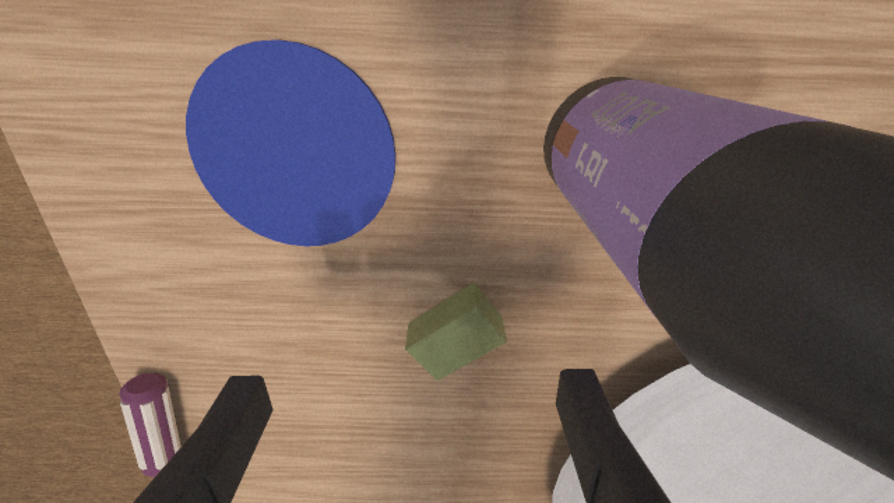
Compute the displacement from the fingertips to the plate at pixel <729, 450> in the end-effector frame. Roughly is fine. -> right 190 millimetres, then down 136 millimetres, then forward 77 millimetres
Work out where to send the fingers, relative to themselves, to reach the coaster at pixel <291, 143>. Roughly is fine. -> left 53 millimetres, then up 57 millimetres, then forward 79 millimetres
How much does the wrist need to advance for the fingertips to be even with the screwdriver? Roughly is fine. -> roughly 63 millimetres
Test item: indicate whether the spot at pixel <306, 266> is located left or right of the gripper. -> left
From where this photo was taken, how far away is the block? Roughly is fine. -> roughly 189 millimetres
Camera-to-bottle range? Roughly is fine. -> roughly 62 millimetres
How far must you still advance to be level with the spot at pixel <525, 172>? Roughly is fine. -> roughly 82 millimetres
Is 200 millimetres more than the distance from the fingertips to the spot at pixel <291, 309>? True or false? -> true
